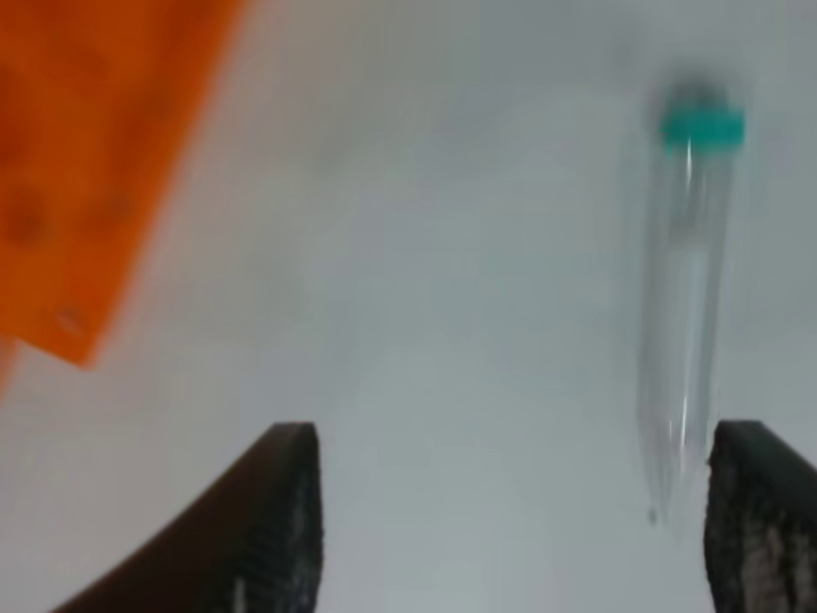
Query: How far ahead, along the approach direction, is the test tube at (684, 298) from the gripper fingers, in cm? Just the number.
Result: 12.7
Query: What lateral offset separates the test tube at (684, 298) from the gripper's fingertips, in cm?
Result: 5.7 right
